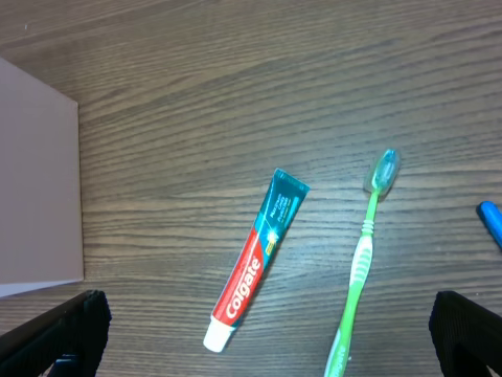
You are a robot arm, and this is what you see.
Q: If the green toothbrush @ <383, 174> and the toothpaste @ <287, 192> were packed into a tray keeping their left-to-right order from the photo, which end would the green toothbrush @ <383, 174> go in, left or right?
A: right
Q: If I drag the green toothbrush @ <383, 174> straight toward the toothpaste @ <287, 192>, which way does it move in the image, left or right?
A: left
